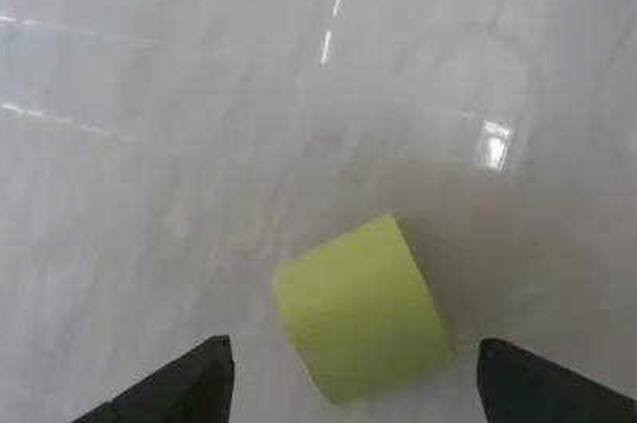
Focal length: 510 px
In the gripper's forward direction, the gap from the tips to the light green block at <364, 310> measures 0.2 inches.
